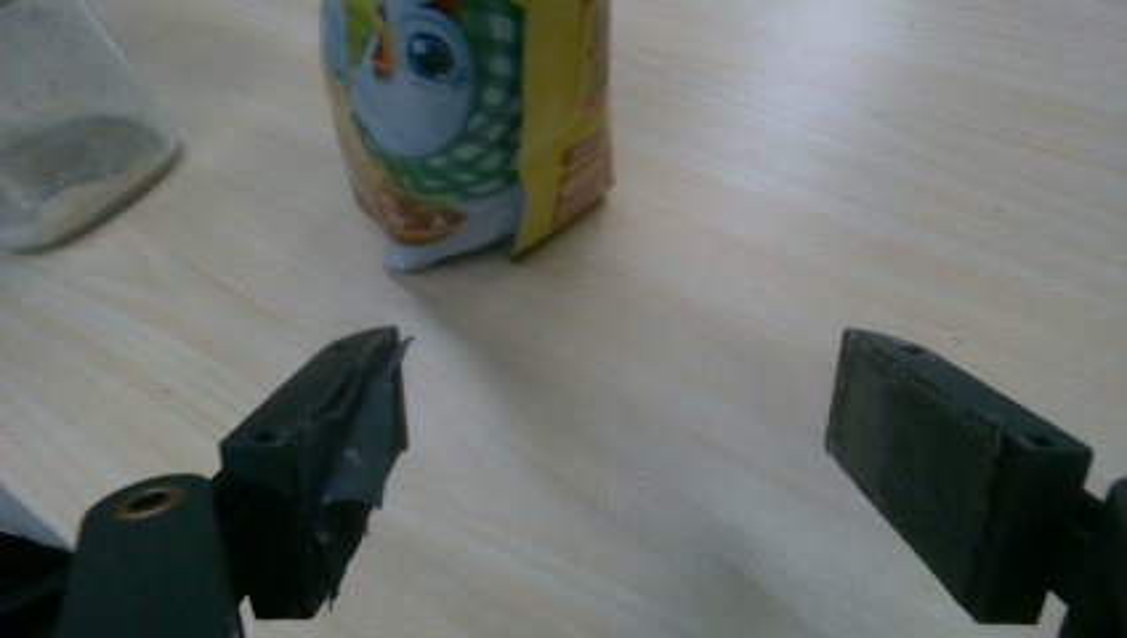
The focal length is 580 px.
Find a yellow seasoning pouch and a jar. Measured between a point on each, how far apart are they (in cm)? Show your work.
Yellow seasoning pouch: pixel (466, 78), depth ≈ 11.5 cm
Jar: pixel (89, 136), depth ≈ 18.6 cm
Offset across the image ≈ 13.5 cm
Depth offset = 18.6 − 11.5 = 7.1 cm
Straight-line distance = √(offset across the image² + depth offset²) = √(13.5² + 7.1²) = 15.3 cm
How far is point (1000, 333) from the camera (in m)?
0.159
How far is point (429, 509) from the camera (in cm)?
14.1
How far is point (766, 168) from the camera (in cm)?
19.8
